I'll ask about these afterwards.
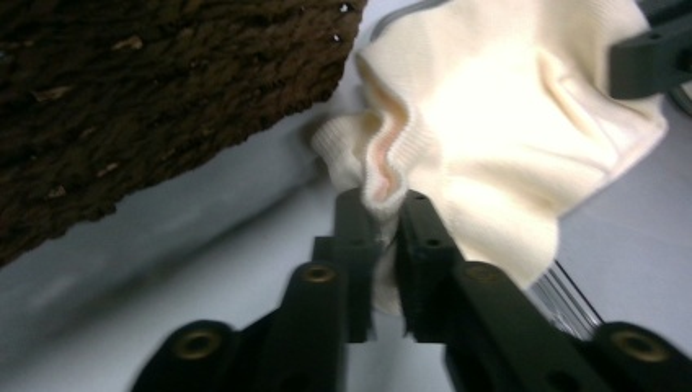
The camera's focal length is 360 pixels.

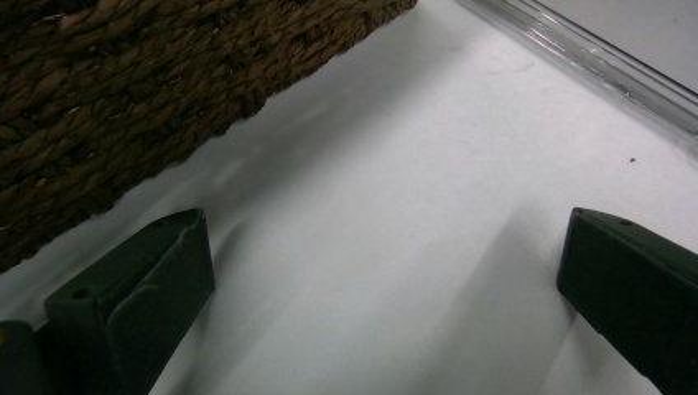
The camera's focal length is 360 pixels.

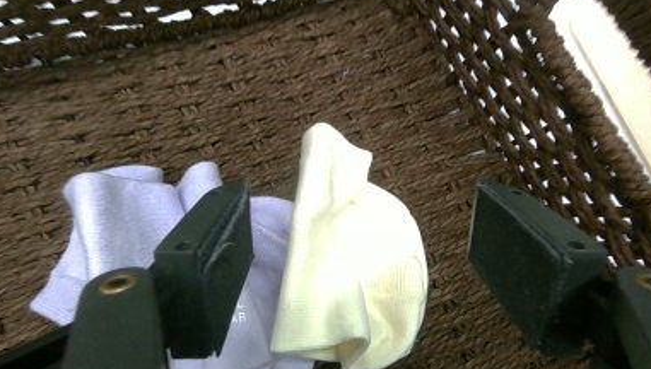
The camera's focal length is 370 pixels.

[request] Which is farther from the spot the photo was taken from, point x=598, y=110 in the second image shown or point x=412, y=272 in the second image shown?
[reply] Point x=598, y=110 in the second image shown
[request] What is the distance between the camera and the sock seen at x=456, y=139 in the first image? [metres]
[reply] Approx. 0.106 m
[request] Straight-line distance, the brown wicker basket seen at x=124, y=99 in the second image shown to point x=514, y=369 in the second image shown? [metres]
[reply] Approx. 0.114 m
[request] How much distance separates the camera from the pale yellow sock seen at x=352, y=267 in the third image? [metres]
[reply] Approx. 0.135 m
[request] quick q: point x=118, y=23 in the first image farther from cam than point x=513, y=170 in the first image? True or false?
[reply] False
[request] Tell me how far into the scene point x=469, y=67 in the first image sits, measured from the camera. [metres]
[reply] Approx. 0.115 m
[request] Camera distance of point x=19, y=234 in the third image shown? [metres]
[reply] Approx. 0.155 m
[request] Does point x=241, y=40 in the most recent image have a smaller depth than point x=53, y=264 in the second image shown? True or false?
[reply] False
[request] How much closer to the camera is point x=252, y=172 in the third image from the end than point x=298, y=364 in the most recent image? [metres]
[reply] 0.023 m
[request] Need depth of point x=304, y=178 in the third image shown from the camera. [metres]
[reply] Approx. 0.142 m
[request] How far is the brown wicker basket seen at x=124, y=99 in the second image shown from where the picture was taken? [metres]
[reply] Approx. 0.084 m
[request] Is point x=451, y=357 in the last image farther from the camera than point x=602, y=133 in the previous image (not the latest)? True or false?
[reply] True
